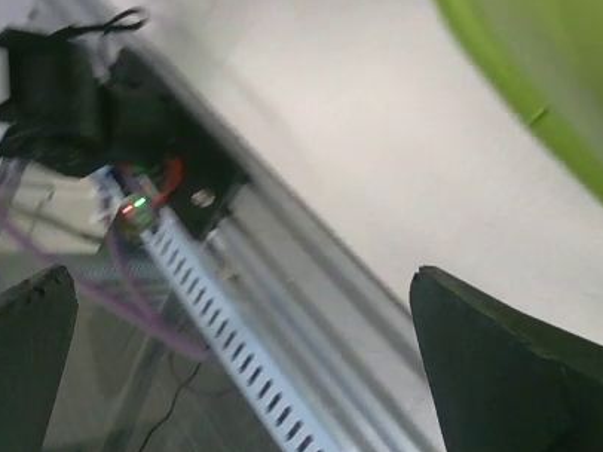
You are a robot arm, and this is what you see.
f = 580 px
Which is farther out, the surface at (125, 33) or the surface at (263, 49)? The surface at (125, 33).
Is the surface at (340, 18) less than 20 cm out from the lens? True or false? False.
Tell me the distance between the camera and the surface at (156, 12). 49.1 cm.
Tell me the distance between the camera and the surface at (366, 321). 34.2 cm.
Is the surface at (398, 240) more in the foreground than the surface at (244, 84)? True or false? True.
How distant is the surface at (244, 84) from the surface at (340, 18)? 8.9 cm.
If you measured straight from the surface at (366, 321) to the surface at (125, 33) with a ruler, what would you get? 35.5 cm.
